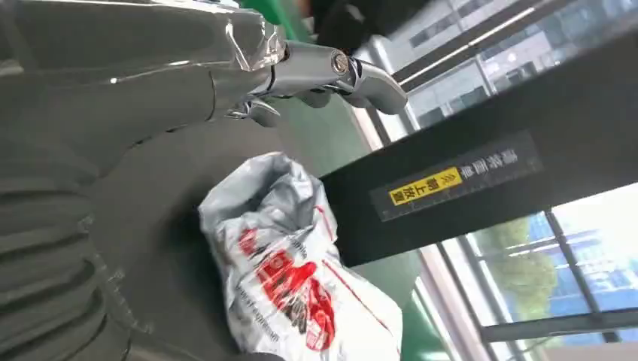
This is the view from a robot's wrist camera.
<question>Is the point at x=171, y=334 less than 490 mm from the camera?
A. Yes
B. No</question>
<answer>A</answer>
